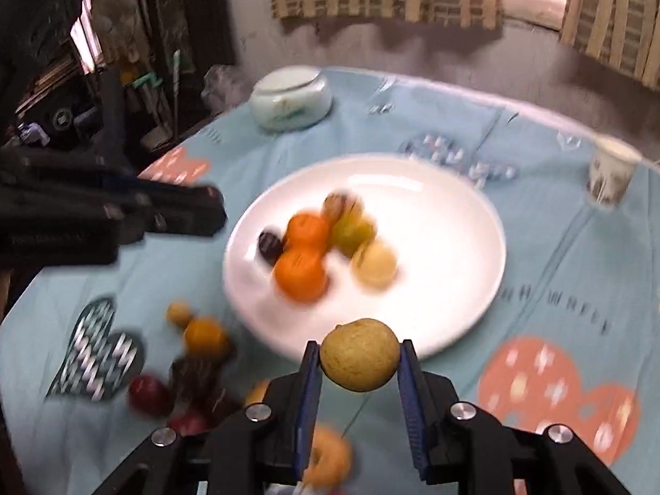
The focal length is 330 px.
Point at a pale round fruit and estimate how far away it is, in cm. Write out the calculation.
Location: (373, 262)
Opposite edges: (356, 251), (394, 277)
Span in the image = sqrt((394 - 356)^2 + (277 - 251)^2) = 46 px
Physical span ≈ 3.8 cm
Distance = focal length * physical span / span in the image = 330 * 3.8 / 46 = 27.3 cm
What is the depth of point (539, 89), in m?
0.809
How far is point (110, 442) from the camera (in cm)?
19.6
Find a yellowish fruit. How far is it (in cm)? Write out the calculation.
Location: (358, 356)
Opposite edges: (322, 368), (399, 344)
Span in the image = sqrt((399 - 322)^2 + (368 - 344)^2) = 81 px
Physical span ≈ 2.8 cm
Distance = focal length * physical span / span in the image = 330 * 2.8 / 81 = 11.4 cm
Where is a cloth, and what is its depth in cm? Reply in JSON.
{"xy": [611, 313], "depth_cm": 24.5}
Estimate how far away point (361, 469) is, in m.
0.197
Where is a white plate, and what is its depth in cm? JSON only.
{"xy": [444, 229], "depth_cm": 32.0}
